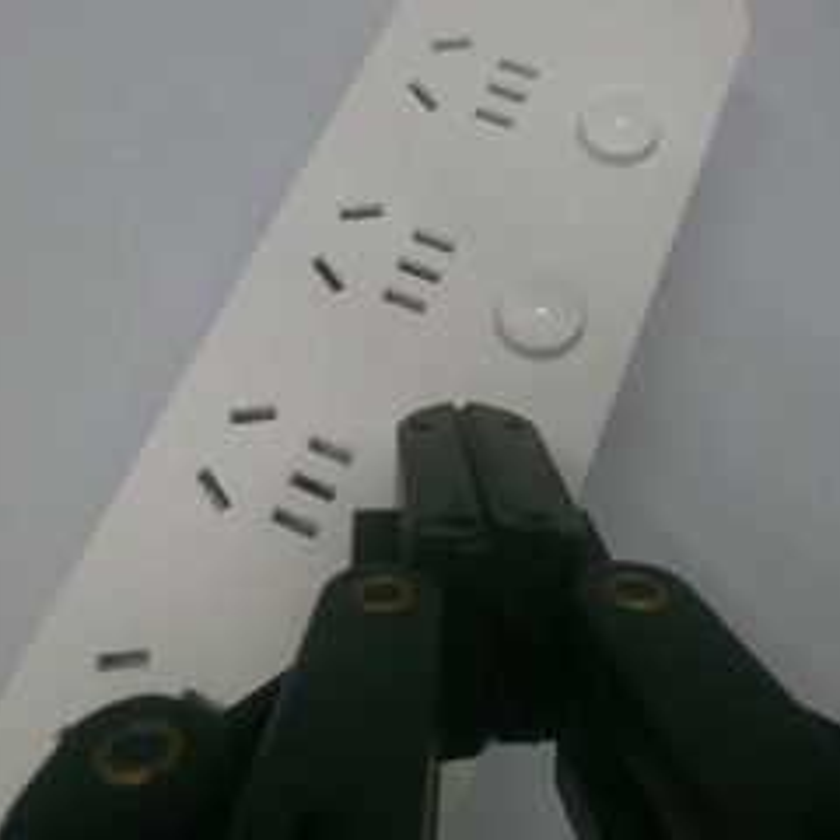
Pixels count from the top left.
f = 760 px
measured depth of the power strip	131 millimetres.
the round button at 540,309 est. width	14 millimetres.
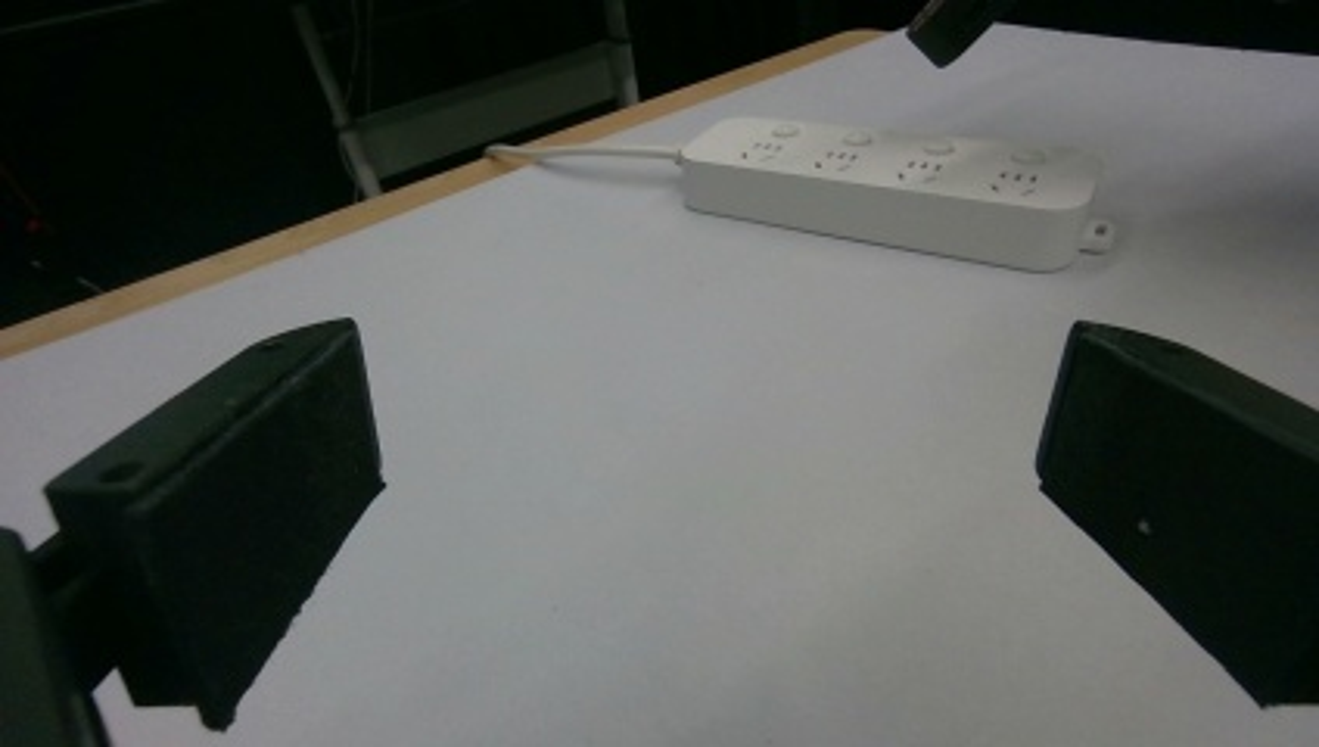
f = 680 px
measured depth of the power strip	298 millimetres.
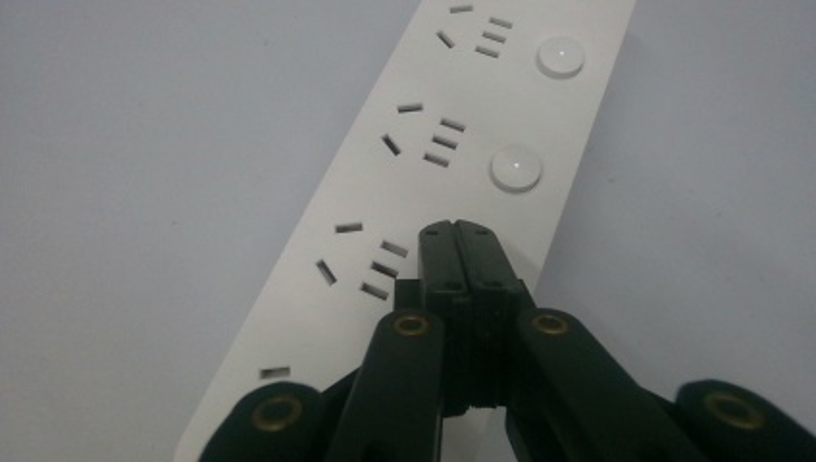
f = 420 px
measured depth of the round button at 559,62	130 millimetres.
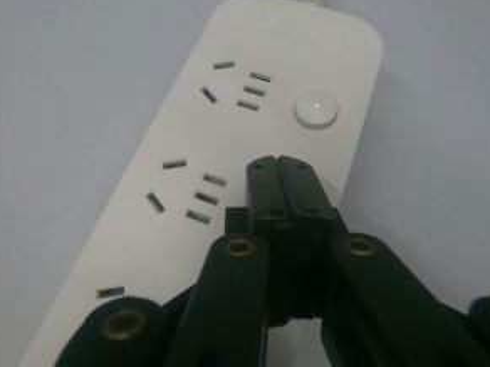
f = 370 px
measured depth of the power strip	127 millimetres.
